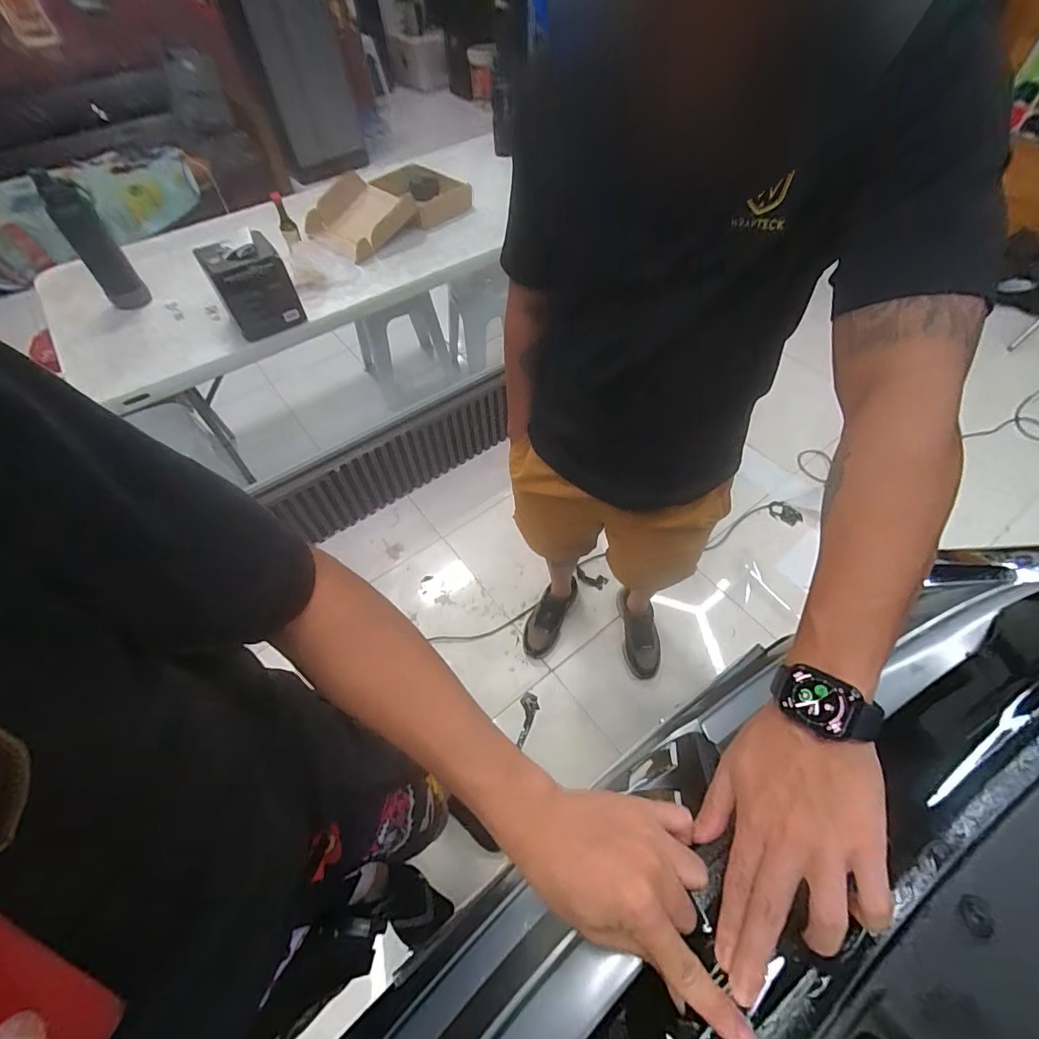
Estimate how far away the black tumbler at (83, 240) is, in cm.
116.2
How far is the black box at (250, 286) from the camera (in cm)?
114.3
